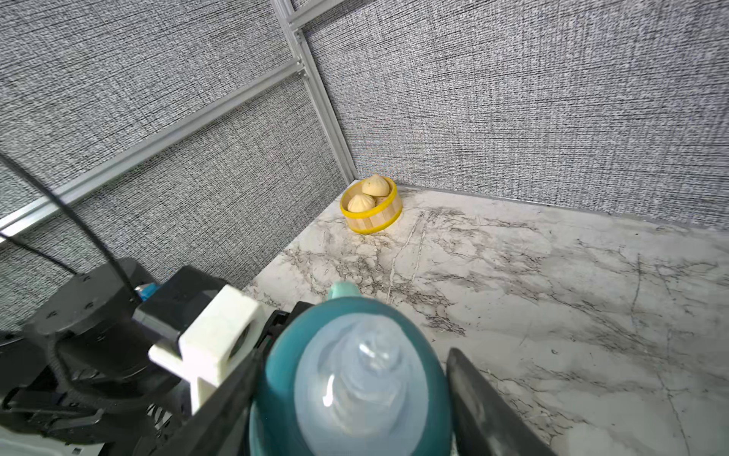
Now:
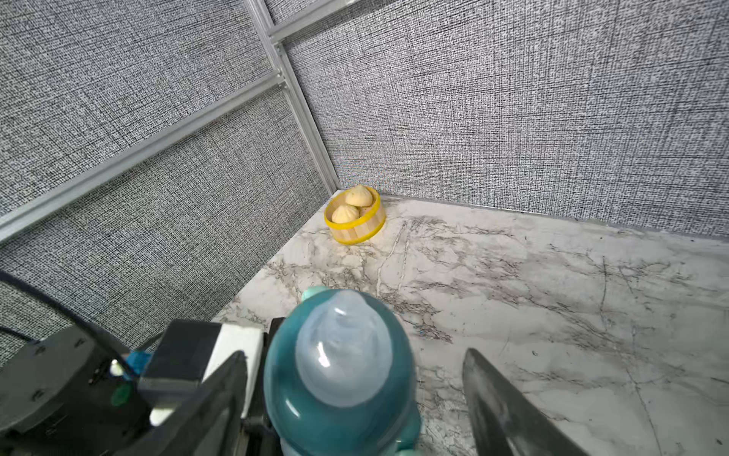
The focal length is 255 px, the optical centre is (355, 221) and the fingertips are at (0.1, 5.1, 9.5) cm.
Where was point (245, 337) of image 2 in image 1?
[242, 303]
